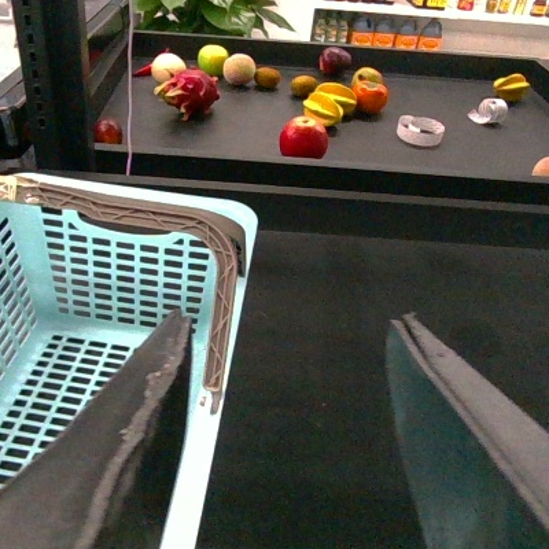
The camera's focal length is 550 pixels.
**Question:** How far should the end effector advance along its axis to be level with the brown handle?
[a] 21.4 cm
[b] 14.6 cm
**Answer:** a

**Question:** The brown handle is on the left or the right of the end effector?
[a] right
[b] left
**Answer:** b

